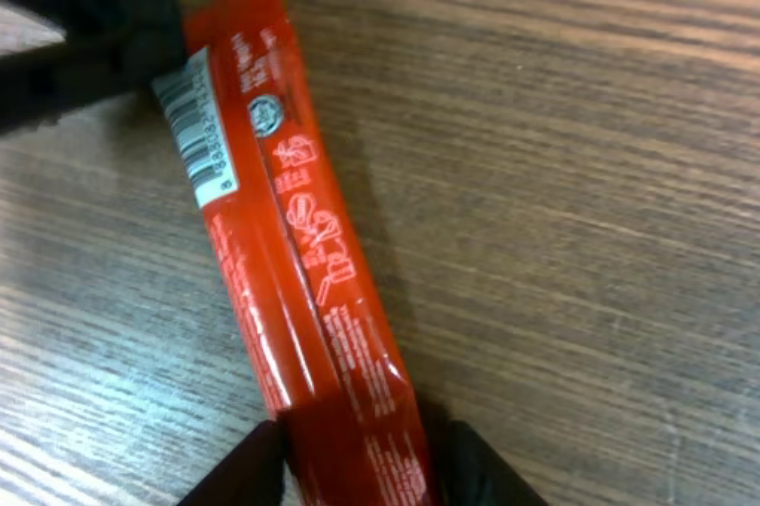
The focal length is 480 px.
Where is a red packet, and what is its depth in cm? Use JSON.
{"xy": [237, 101], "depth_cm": 9.2}
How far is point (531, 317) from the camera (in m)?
0.093
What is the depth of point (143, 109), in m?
0.109
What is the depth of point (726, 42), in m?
0.084
